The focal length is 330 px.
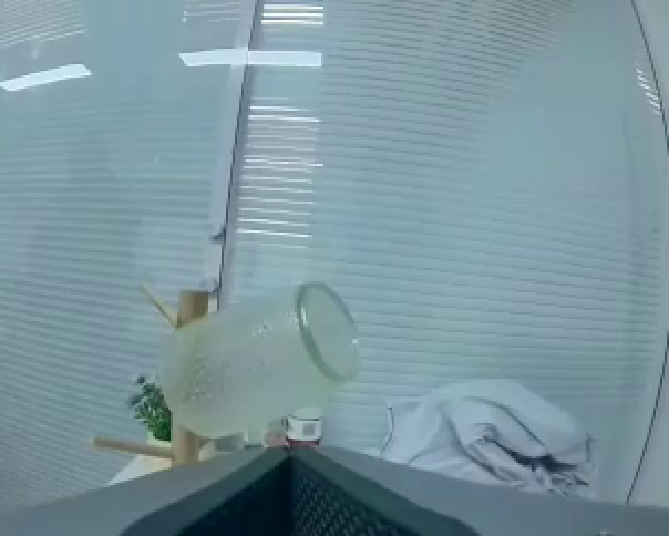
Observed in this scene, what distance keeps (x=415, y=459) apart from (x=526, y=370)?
0.313m

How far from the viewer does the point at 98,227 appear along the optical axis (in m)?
0.593

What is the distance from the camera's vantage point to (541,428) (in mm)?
452

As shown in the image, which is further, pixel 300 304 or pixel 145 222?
pixel 145 222

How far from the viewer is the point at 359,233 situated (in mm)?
622

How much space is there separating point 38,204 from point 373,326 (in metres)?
0.785

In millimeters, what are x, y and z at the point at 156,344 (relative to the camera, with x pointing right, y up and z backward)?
(-351, -152, -595)

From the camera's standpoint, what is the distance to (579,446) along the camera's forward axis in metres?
0.448

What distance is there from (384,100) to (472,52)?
24.7 centimetres

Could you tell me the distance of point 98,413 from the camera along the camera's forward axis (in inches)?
22.99

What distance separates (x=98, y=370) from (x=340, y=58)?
83.1 centimetres

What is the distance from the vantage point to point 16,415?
0.570 m

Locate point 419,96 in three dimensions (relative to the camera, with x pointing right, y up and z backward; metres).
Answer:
(0.177, 0.347, -0.633)

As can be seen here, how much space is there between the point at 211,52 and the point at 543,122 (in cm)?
72.7

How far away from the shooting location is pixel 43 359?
1.900ft

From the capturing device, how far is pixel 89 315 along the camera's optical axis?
58.8cm

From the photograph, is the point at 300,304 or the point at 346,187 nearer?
the point at 300,304

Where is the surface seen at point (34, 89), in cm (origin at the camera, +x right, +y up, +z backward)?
(-73.8, 46.1, -58.7)

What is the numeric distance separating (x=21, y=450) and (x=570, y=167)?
1476 mm

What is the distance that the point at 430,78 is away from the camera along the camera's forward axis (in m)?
0.636
